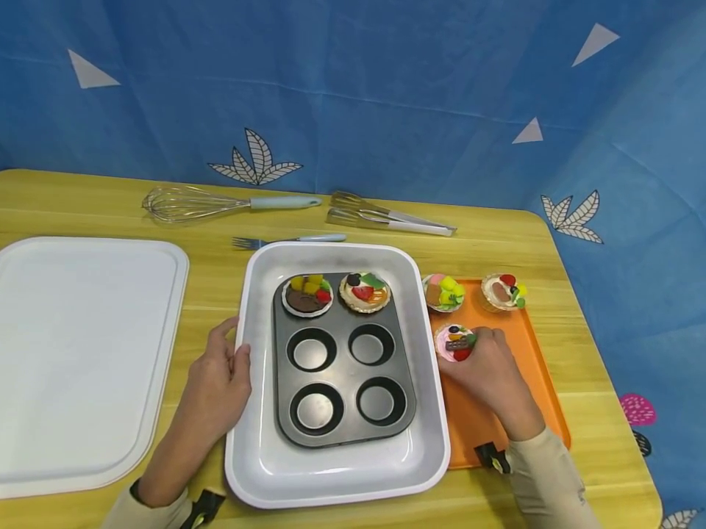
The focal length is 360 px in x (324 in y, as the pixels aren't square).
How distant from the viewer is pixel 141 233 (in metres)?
0.589

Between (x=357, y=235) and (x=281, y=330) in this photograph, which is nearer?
(x=281, y=330)

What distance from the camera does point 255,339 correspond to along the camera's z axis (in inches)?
19.73

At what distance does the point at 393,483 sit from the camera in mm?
421

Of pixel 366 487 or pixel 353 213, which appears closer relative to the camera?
pixel 366 487

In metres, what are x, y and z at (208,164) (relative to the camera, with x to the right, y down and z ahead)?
(-0.243, -0.188, 0.614)

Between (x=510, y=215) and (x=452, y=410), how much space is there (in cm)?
45.8

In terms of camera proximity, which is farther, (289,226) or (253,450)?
(289,226)

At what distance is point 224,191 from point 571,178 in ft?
2.066

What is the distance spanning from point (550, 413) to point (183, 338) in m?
0.542

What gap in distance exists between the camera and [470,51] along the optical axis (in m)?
0.445

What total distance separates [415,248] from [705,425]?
0.526 metres

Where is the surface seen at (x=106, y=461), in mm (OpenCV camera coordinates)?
(-267, 238, 399)

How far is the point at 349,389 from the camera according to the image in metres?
0.475

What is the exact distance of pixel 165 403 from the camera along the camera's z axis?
45.2 cm

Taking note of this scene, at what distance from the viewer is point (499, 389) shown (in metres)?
0.407

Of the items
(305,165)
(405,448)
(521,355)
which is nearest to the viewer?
(405,448)

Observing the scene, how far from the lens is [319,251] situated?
0.568m

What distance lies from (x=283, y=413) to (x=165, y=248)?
0.332 m

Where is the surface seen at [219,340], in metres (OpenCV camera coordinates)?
(-0.151, 0.096, 0.410)

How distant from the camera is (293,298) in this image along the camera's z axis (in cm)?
49.5

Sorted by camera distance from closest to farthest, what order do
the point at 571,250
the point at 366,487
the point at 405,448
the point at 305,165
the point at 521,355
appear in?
the point at 366,487 < the point at 405,448 < the point at 521,355 < the point at 305,165 < the point at 571,250

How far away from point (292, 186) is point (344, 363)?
0.368 m
